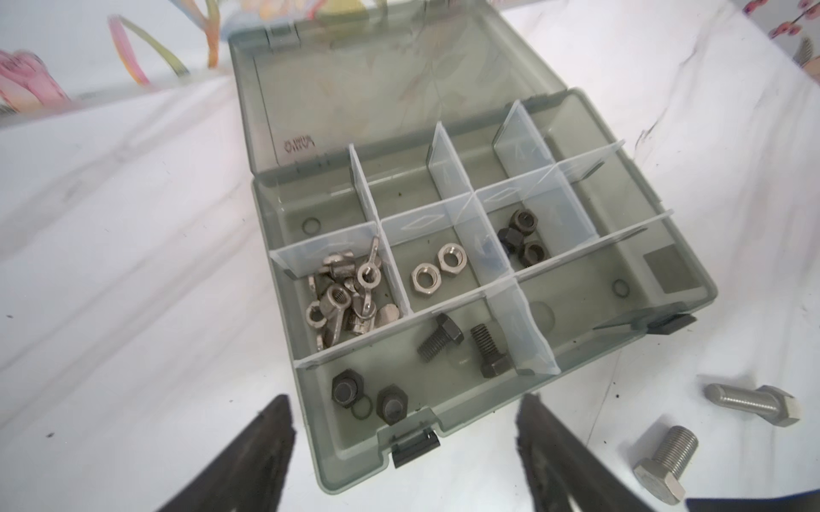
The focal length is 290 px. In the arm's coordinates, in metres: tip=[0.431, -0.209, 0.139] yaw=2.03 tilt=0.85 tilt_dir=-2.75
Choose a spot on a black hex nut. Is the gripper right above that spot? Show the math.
Black hex nut: at (348, 382)
Going straight down, the gripper lands at: (389, 391)
Error right in the image ≈ -0.029 m
Error up in the image ≈ 0.005 m
Image right, in the arm's axes = (cos(yaw), sin(yaw)) = (cos(2.03), sin(2.03)) = (-0.443, 0.896)
Image up, in the arm's axes = (-sin(yaw), cos(yaw)) = (-0.896, -0.443)
Move = error right × image right + error up × image up = -0.029 × (-0.443, 0.896) + 0.005 × (-0.896, -0.443) = (0.008, -0.028) m
Target = tip + move = (0.431, -0.209) + (0.008, -0.028) = (0.439, -0.237) m
Distance to move = √(0.008² + (-0.028)²) = 0.029 m
Lined up (within 0.02 m)? 0.029 ≥ 0.02, so no
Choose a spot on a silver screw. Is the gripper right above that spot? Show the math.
Silver screw: at (659, 472)
Going straight down, the gripper lands at: (389, 391)
Error right in the image ≈ 0.182 m
Error up in the image ≈ -0.049 m
Image right, in the arm's axes = (cos(yaw), sin(yaw)) = (cos(2.03), sin(2.03)) = (-0.443, 0.896)
Image up, in the arm's axes = (-sin(yaw), cos(yaw)) = (-0.896, -0.443)
Move = error right × image right + error up × image up = 0.182 × (-0.443, 0.896) + (-0.049) × (-0.896, -0.443) = (-0.037, 0.185) m
Target = tip + move = (0.431, -0.209) + (-0.037, 0.185) = (0.394, -0.024) m
Distance to move = √((-0.037)² + 0.185²) = 0.189 m
Lined up (within 0.02 m)? 0.189 ≥ 0.02, so no
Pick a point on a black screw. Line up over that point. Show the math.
Black screw: at (448, 333)
Going straight down, the gripper lands at: (389, 391)
Error right in the image ≈ 0.041 m
Error up in the image ≈ 0.036 m
Image right, in the arm's axes = (cos(yaw), sin(yaw)) = (cos(2.03), sin(2.03)) = (-0.443, 0.896)
Image up, in the arm's axes = (-sin(yaw), cos(yaw)) = (-0.896, -0.443)
Move = error right × image right + error up × image up = 0.041 × (-0.443, 0.896) + 0.036 × (-0.896, -0.443) = (-0.050, 0.021) m
Target = tip + move = (0.431, -0.209) + (-0.050, 0.021) = (0.381, -0.188) m
Distance to move = √((-0.050)² + 0.021²) = 0.054 m
Lined up before the move (within 0.02 m)? 0.054 ≥ 0.02, so no
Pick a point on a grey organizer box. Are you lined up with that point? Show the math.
Grey organizer box: at (425, 155)
Going straight down, the gripper lands at: (389, 391)
Error right in the image ≈ 0.030 m
Error up in the image ≈ 0.185 m
Image right, in the arm's axes = (cos(yaw), sin(yaw)) = (cos(2.03), sin(2.03)) = (-0.443, 0.896)
Image up, in the arm's axes = (-sin(yaw), cos(yaw)) = (-0.896, -0.443)
Move = error right × image right + error up × image up = 0.030 × (-0.443, 0.896) + 0.185 × (-0.896, -0.443) = (-0.179, -0.055) m
Target = tip + move = (0.431, -0.209) + (-0.179, -0.055) = (0.252, -0.264) m
Distance to move = √((-0.179)² + (-0.055)²) = 0.187 m
Lined up (within 0.02 m)? 0.187 ≥ 0.02, so no
